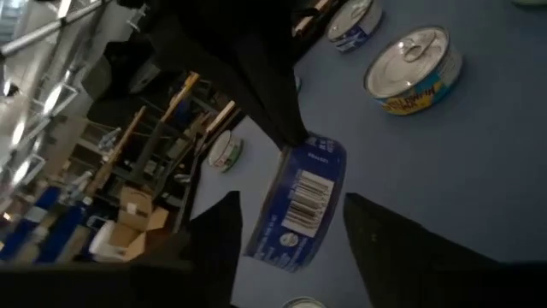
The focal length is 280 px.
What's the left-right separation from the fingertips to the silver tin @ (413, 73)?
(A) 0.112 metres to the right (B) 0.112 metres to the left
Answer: A
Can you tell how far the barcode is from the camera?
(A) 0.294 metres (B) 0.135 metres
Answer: B
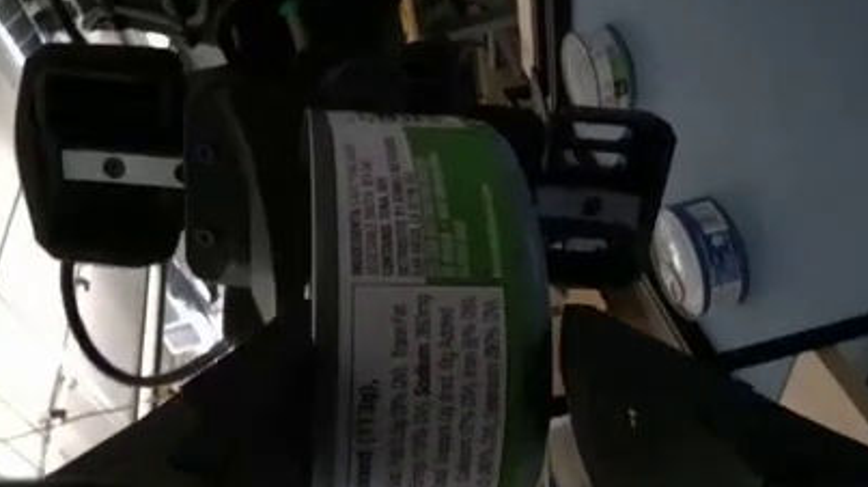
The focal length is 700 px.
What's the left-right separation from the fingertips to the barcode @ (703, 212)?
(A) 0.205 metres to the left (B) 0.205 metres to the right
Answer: B
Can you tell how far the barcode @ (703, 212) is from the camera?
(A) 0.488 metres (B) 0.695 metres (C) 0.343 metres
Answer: A
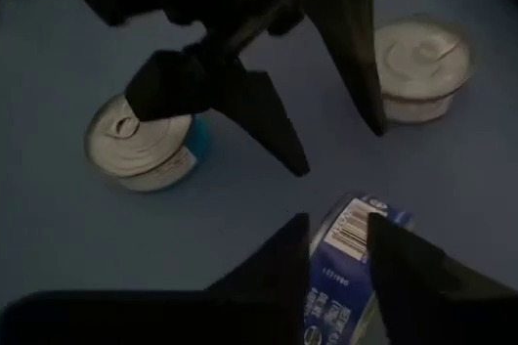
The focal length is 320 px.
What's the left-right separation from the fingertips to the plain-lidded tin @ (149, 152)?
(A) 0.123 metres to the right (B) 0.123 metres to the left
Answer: B
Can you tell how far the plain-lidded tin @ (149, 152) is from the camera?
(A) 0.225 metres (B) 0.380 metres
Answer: A
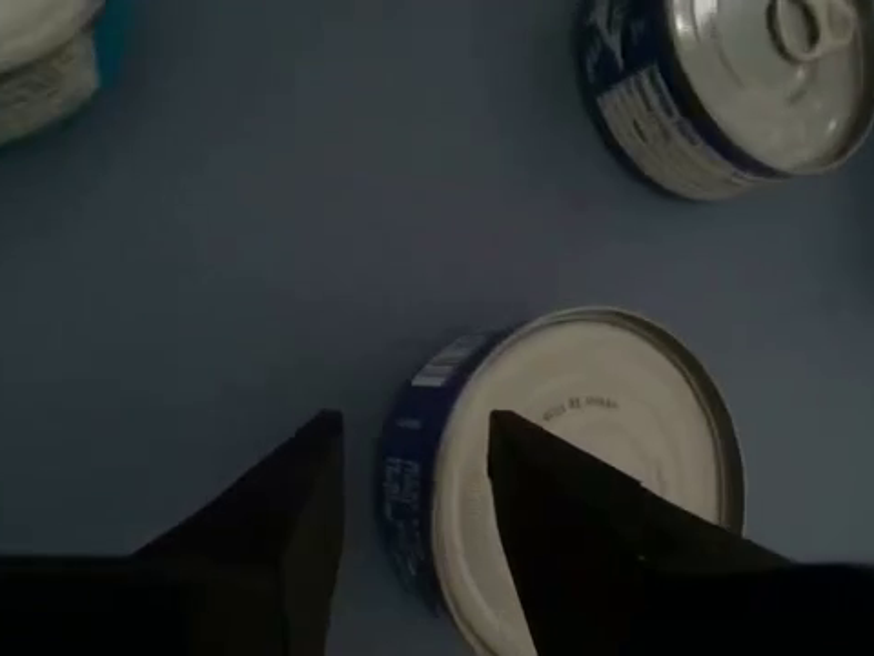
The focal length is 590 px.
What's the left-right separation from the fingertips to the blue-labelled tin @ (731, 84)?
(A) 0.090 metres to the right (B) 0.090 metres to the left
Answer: A
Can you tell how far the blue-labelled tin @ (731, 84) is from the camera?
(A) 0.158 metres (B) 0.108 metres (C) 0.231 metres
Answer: A
